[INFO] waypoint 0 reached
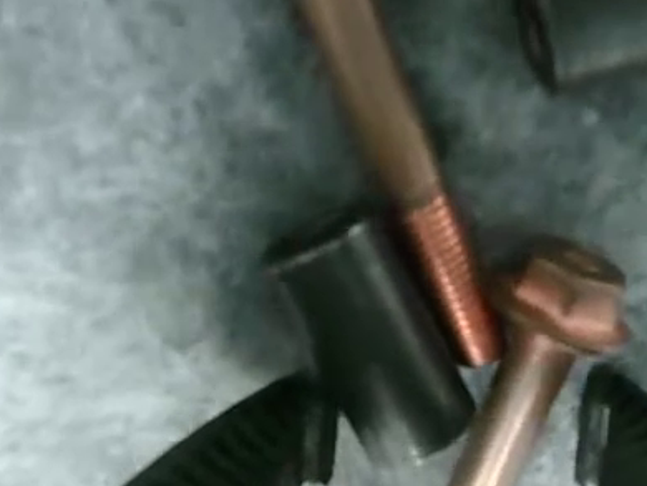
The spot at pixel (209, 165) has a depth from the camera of 11.8 centimeters.
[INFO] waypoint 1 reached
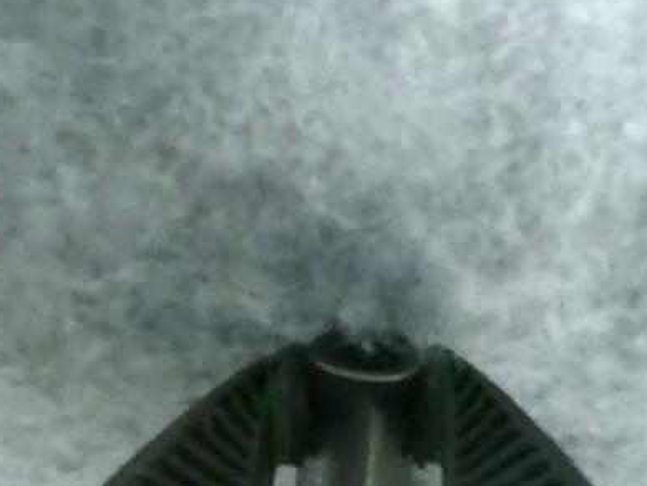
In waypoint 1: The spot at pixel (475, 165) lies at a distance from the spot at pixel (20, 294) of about 9.6 centimeters.
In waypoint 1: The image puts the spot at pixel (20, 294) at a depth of 15.8 centimeters.
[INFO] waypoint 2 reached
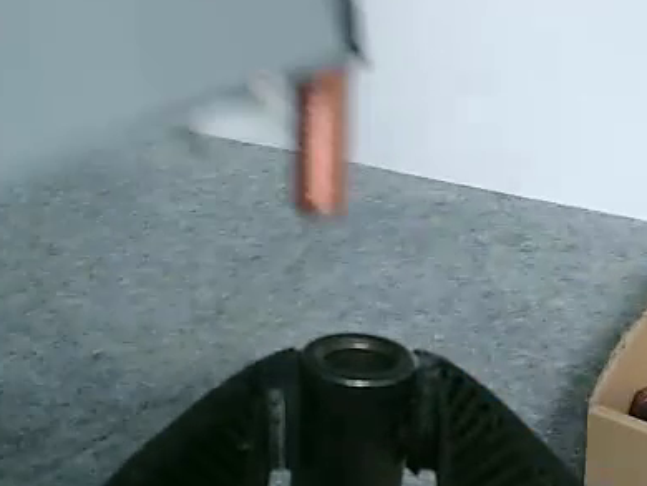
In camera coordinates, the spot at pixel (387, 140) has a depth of 58.3 centimeters.
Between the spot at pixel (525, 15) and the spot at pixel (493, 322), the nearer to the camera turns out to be the spot at pixel (493, 322).
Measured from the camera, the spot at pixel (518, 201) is 52.3 centimeters away.
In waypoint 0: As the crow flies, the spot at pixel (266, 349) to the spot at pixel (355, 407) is 2.0 centimeters.
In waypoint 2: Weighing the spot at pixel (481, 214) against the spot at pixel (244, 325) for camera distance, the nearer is the spot at pixel (244, 325).
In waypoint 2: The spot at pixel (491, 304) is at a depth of 41.5 centimeters.
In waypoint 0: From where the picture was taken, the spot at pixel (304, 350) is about 12.7 centimeters away.
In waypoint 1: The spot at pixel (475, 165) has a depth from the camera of 11.9 centimeters.
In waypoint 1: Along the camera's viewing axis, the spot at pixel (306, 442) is 11.9 centimeters out.
